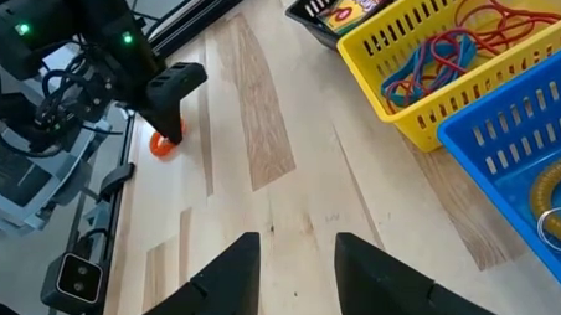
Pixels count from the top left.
(1) From the blue basket at (557, 140), how far is point (252, 217)?
Solution: The distance is about 221 millimeters.
(2) From point (112, 145), how far is point (403, 104)?
Solution: The distance is about 463 millimeters.
(3) From point (472, 20), how far is point (296, 72)?
Solution: The distance is about 180 millimeters.
(4) From point (375, 66), how far is point (340, 163)?
Solution: The distance is about 85 millimeters.
(5) Which is closer to where the photo was taken from, the blue basket at (557, 140) or point (340, 163)?
Solution: I'd say the blue basket at (557, 140).
(6) is point (112, 145) closer than 300 millimeters to the camera
Return a boolean.
Solution: false
